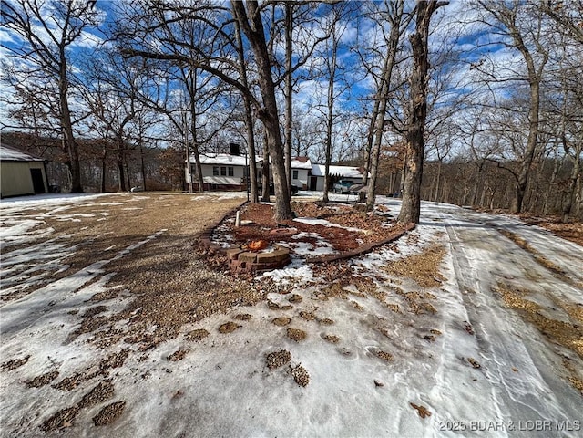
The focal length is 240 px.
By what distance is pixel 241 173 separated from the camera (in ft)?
96.7

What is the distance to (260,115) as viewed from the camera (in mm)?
6078

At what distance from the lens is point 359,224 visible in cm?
703

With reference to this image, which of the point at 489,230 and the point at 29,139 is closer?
the point at 489,230

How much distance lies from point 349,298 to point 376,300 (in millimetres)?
335

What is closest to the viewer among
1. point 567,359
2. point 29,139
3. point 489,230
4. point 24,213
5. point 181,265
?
point 567,359

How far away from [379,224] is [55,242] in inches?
311

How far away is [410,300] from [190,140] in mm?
22979

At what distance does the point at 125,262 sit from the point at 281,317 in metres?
3.10

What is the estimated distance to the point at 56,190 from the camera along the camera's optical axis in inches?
631

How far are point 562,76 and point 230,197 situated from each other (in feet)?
46.7

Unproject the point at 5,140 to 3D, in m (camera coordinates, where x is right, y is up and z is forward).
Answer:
(-19.01, 5.18, 15.72)

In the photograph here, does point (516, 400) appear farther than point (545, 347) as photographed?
No

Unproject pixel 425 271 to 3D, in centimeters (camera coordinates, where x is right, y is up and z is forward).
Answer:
(217, -85, 382)

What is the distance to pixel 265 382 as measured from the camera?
1.74m

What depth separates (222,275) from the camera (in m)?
3.46

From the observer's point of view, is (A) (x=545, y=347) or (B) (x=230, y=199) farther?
(B) (x=230, y=199)

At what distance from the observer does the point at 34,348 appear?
2.06 meters

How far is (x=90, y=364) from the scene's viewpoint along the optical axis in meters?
1.89

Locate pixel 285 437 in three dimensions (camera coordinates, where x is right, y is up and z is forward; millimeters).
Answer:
(-35, -1278, 1384)

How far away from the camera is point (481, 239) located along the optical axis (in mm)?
5746

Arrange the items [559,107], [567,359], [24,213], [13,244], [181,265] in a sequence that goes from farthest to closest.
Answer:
[559,107] → [24,213] → [13,244] → [181,265] → [567,359]

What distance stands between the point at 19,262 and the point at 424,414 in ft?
20.2
